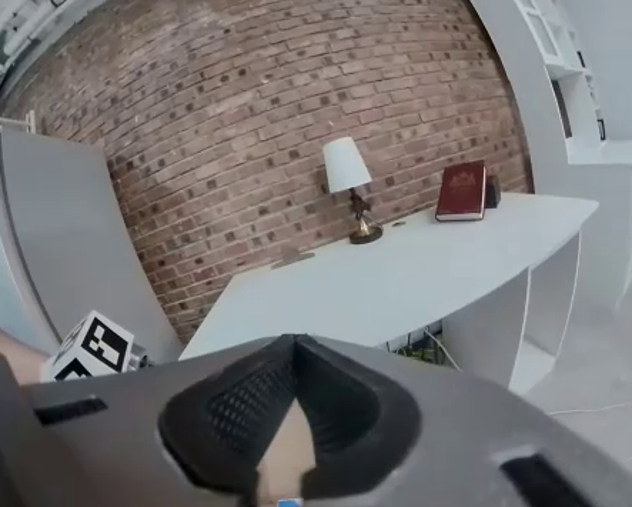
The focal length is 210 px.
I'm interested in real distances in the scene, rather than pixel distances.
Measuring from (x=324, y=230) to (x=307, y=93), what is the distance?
578mm

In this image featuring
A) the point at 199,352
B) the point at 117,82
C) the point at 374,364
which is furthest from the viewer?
the point at 117,82

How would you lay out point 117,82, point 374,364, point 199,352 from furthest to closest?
point 117,82 > point 199,352 > point 374,364

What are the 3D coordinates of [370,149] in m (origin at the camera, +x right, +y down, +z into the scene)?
(0.234, -0.431, 0.832)

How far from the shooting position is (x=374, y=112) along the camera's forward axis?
0.79m

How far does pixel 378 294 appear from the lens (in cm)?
46.0

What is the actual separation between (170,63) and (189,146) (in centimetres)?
42.2

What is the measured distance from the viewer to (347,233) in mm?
919

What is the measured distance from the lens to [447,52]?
0.72 metres

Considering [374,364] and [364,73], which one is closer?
[374,364]

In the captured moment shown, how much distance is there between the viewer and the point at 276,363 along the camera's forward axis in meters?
0.09

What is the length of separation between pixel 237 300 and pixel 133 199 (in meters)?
0.70

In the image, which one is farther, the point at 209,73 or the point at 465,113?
the point at 465,113

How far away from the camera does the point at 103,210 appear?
595 millimetres

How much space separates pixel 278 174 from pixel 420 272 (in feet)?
2.06

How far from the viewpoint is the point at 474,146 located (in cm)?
87.7

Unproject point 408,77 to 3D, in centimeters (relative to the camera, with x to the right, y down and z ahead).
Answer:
(43.9, -77.4, 75.5)

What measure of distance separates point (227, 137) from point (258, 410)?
91.5 cm

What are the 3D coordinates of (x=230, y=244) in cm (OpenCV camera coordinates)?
(-36.3, -3.2, 87.2)

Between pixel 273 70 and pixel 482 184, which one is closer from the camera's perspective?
pixel 482 184

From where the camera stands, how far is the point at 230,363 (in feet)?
0.25

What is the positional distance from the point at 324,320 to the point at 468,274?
12.12 inches

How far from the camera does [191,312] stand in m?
0.94
